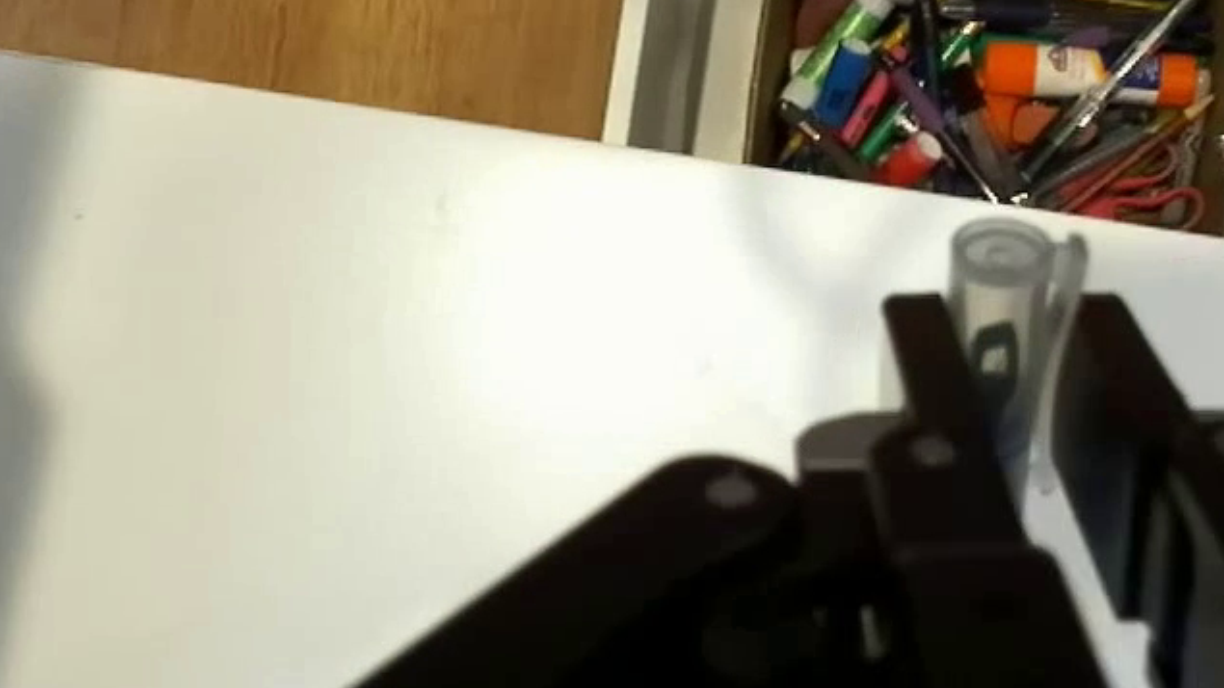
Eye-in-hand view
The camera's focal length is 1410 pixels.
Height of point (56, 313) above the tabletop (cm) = 0
